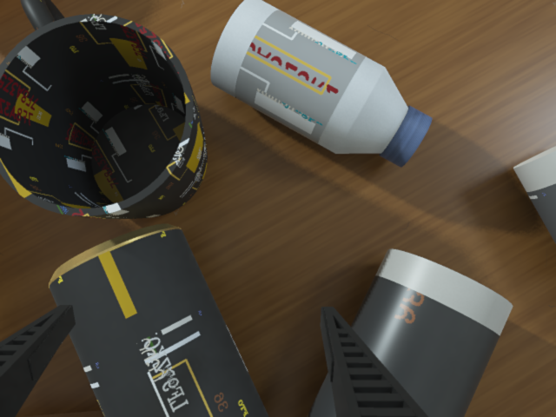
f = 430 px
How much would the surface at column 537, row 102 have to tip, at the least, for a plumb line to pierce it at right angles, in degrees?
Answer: 0
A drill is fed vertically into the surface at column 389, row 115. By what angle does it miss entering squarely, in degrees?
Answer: 30
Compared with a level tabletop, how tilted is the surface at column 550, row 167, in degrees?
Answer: 51
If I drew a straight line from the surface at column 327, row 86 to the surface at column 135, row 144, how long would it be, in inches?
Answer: 4.7
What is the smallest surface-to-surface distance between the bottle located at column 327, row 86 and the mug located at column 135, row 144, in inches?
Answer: 0.6
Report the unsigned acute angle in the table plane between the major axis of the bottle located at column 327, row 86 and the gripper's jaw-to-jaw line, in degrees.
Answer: 29
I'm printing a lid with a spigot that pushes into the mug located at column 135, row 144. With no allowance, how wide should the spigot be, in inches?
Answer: 3.1
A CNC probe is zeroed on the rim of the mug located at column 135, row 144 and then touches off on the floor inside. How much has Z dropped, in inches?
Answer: 3.1
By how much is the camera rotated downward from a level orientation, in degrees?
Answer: 83
